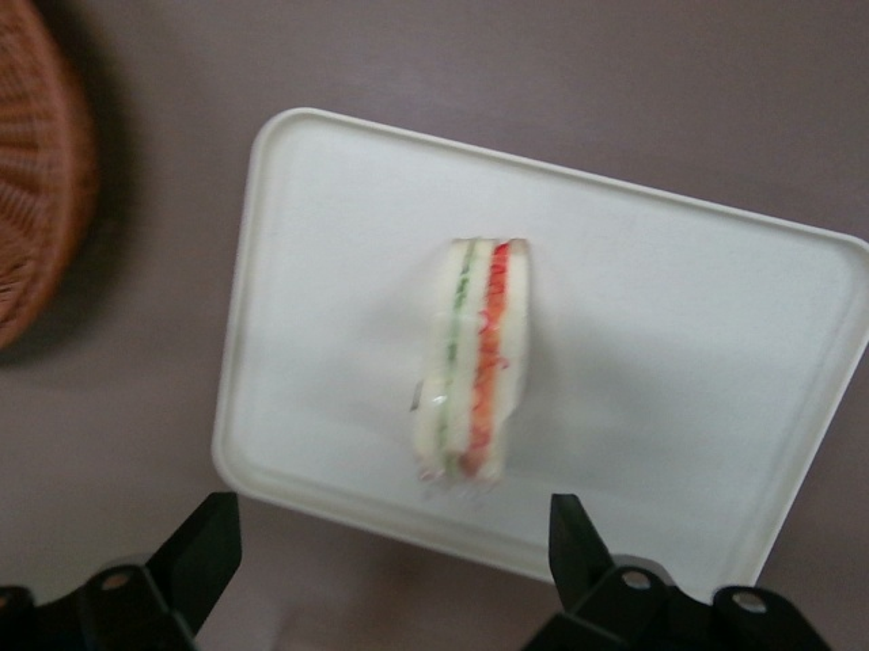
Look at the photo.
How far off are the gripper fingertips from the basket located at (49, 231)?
27.5 centimetres from the fingertips.
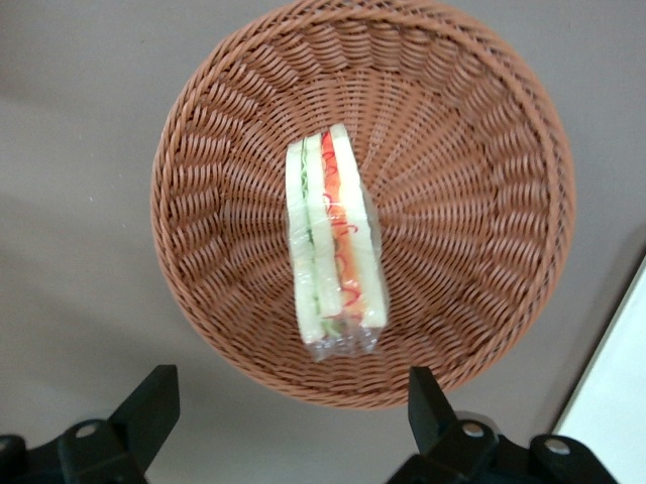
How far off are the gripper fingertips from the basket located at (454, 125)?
21.8 centimetres from the fingertips.
